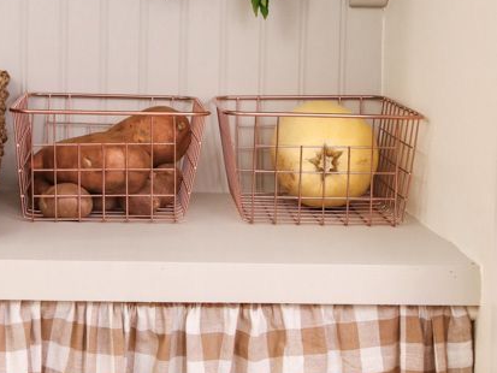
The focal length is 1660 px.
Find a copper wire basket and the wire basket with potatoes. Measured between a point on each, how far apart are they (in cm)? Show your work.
Copper wire basket: pixel (297, 183), depth ~ 210.6 cm
Wire basket with potatoes: pixel (106, 155), depth ~ 206.5 cm
Offset in the image plane ~ 24.6 cm
Depth offset = 210.6 - 206.5 = 4.1 cm
Total distance = sqrt(offset in the image plane**2 + depth offset**2) = sqrt(24.6**2 + 4.1**2) = 24.9 cm
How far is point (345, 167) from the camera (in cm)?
208.4
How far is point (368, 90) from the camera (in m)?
2.268
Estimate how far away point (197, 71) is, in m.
2.278
